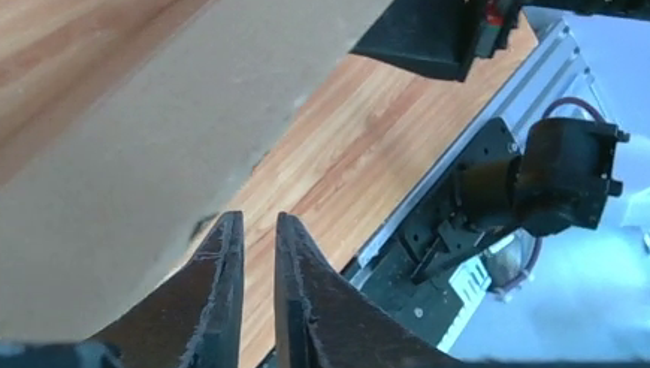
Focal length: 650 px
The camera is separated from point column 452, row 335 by 60.5 cm.
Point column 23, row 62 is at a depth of 38.8 cm.
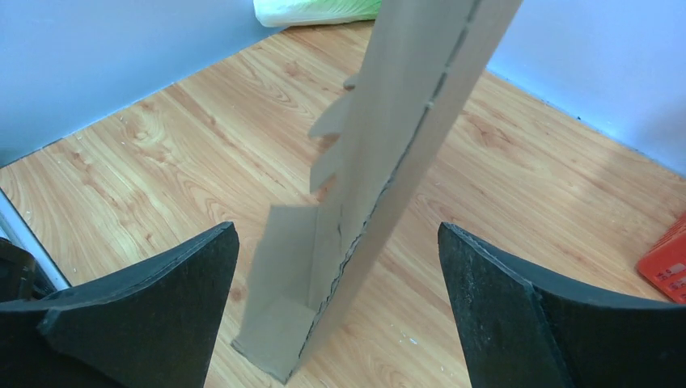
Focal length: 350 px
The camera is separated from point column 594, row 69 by 56.5 cm.
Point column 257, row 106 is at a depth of 54.7 cm.
